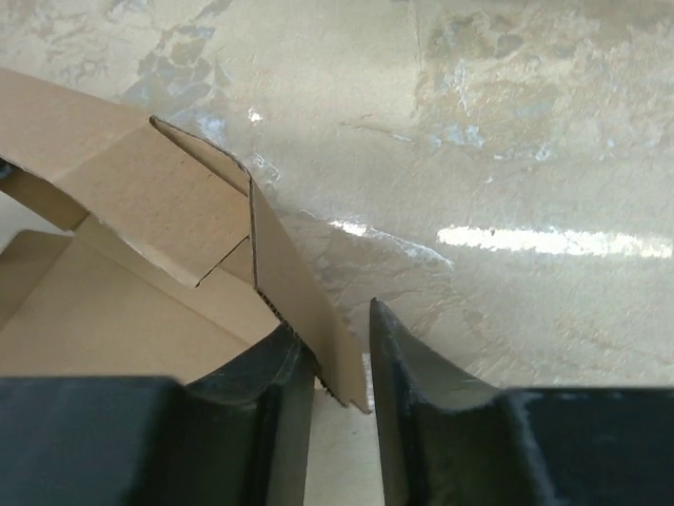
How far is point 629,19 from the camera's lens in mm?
198

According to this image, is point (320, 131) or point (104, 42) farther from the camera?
point (104, 42)

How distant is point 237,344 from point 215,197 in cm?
15.5

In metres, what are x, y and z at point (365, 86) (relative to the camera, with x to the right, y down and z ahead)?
(0.012, -0.101, 0.242)

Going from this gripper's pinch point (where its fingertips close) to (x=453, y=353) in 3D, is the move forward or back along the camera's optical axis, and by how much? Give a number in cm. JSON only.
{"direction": "forward", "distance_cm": 6.0}

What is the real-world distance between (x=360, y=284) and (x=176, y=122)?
17.7 cm

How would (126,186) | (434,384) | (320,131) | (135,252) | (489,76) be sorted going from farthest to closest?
(135,252)
(320,131)
(489,76)
(126,186)
(434,384)

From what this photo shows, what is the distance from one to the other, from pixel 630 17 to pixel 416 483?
239mm

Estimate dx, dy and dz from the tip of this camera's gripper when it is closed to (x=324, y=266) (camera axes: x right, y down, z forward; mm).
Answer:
(-10, -14, 89)

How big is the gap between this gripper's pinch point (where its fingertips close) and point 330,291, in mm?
87

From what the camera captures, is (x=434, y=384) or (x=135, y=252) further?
(x=135, y=252)

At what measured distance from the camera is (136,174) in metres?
0.111

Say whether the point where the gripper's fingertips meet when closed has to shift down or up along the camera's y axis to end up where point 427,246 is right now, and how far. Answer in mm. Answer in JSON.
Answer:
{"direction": "up", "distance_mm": 25}

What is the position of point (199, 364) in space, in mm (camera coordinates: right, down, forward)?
(-90, 65, 255)

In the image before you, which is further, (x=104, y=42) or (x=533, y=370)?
(x=104, y=42)

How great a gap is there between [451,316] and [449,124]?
0.336ft

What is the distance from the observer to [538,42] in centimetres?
21.1

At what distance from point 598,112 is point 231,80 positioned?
219 millimetres

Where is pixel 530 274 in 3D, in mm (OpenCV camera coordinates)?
(90, 7, 201)

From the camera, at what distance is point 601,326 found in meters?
0.189

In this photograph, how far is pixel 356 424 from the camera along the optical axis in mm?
223

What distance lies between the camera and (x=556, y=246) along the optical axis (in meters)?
0.199

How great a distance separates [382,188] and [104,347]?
0.215 metres

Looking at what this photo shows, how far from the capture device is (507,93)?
0.214 metres

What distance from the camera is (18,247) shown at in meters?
0.290

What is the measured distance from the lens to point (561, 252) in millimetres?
198

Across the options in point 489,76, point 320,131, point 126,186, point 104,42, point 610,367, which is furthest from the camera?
point 104,42
